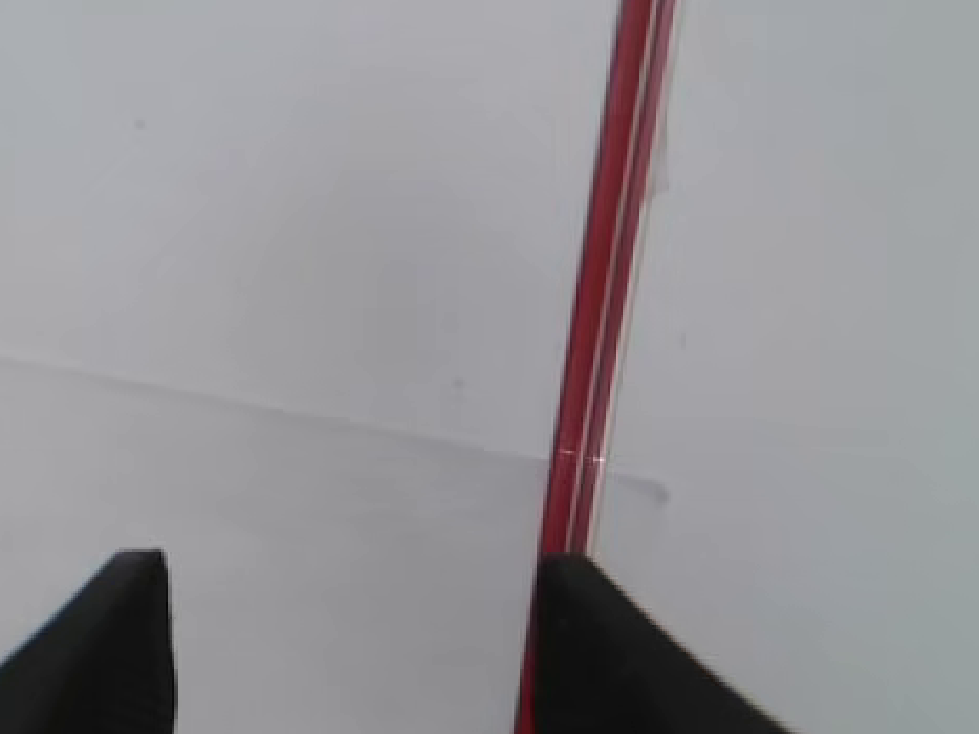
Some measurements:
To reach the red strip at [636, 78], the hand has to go right.
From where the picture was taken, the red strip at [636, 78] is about 20 centimeters away.
